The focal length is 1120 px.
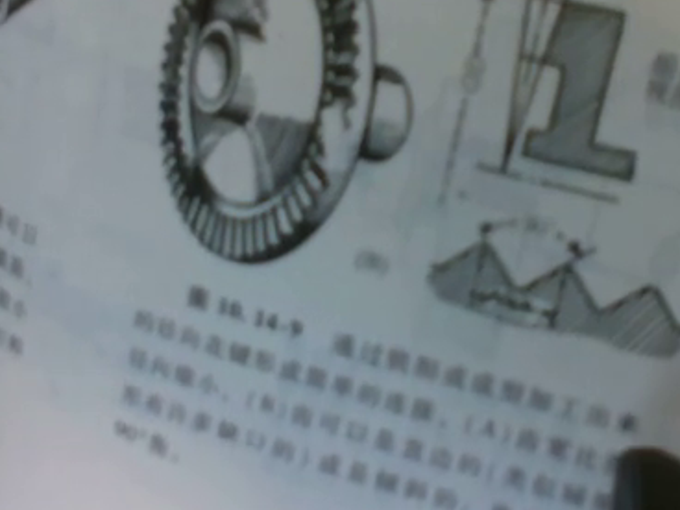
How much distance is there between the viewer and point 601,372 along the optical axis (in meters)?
0.123

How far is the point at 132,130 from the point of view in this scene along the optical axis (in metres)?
0.141

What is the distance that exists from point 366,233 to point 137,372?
0.122 ft

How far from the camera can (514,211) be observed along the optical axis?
123mm

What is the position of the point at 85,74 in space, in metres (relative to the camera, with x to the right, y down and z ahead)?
(-0.032, -0.023, 0.142)

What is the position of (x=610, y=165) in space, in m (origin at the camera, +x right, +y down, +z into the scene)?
(0.029, -0.010, 0.118)

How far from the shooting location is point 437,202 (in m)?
0.126

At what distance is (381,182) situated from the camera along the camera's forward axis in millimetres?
128

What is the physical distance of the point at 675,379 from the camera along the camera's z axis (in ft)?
0.395

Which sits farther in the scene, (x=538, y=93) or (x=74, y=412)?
(x=74, y=412)

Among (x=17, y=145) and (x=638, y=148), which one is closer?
(x=638, y=148)

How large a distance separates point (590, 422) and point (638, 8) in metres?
0.045

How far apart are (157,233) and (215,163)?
0.012 meters

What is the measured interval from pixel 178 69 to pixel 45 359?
1.73 inches

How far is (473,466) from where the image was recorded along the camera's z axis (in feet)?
0.429

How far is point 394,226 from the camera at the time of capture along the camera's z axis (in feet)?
0.422

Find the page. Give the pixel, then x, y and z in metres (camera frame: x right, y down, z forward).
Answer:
(357,135), at (0.002, -0.014, 0.128)
